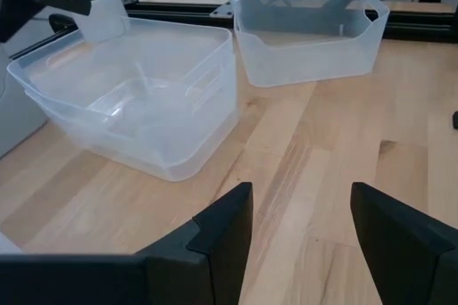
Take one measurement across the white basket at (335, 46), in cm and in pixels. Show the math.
True size ≈ 18.8 cm
Opposite edges: (238, 44), (385, 25)
Size in pixels = sqrt((385 - 238)^2 + (44 - 25)^2) = 148 px
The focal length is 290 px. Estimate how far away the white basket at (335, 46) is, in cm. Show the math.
Depth = focal length * true size / size in pixels = 290 * 18.8 / 148 = 36.8 cm
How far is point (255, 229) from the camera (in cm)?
24.8
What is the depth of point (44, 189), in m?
0.302
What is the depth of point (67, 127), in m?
0.320
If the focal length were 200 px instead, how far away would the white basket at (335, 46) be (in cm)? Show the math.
Depth = focal length * true size / size in pixels = 200 * 18.8 / 148 = 25.4 cm
